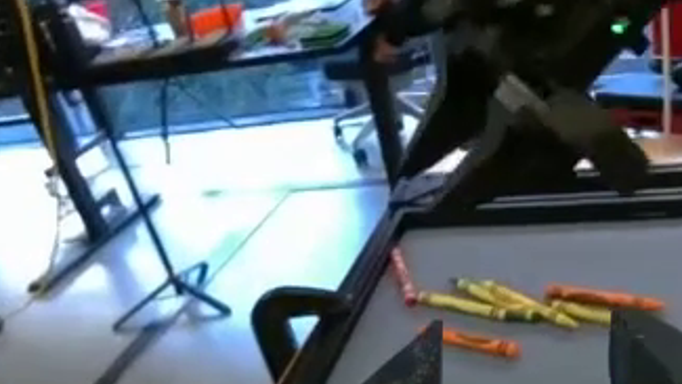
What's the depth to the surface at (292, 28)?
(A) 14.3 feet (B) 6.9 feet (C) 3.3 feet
(B)
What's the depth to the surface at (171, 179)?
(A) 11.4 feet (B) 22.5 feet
(A)
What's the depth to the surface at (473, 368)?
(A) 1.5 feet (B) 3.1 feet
(A)
